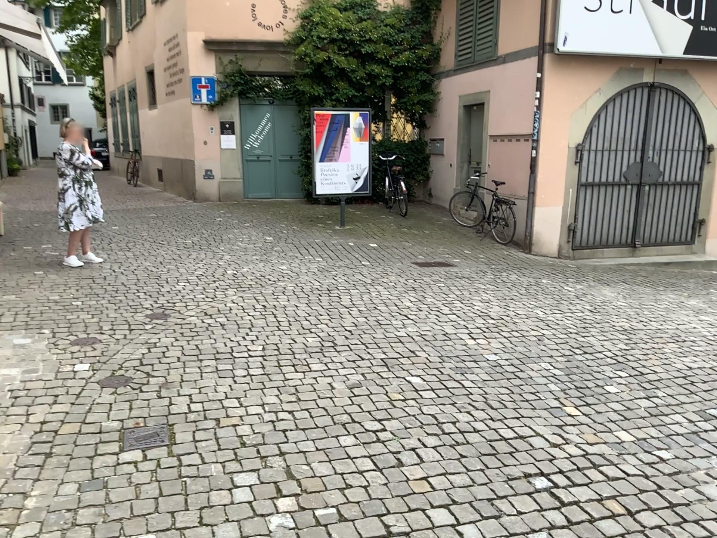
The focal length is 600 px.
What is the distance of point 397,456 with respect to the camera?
2.88 m

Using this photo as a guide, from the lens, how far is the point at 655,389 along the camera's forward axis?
399 cm

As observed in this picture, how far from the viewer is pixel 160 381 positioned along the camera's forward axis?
3654 mm

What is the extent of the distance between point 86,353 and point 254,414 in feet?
5.03

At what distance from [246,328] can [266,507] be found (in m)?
2.48

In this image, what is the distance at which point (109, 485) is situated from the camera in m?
2.53

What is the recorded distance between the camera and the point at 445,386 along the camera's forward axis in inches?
149

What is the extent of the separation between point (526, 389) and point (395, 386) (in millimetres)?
864

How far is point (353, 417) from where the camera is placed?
327cm

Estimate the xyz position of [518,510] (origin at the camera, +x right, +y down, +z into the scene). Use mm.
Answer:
(694, 1009, 2496)

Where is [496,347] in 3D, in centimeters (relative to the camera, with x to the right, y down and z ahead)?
(112, 61, 465)

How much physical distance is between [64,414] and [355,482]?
1.63 metres

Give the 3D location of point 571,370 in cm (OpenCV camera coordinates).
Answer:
(157, 72, 426)

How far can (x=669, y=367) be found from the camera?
174 inches

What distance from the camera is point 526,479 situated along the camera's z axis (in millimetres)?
2744

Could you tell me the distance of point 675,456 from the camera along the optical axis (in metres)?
3.08

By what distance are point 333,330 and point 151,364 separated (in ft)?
4.90
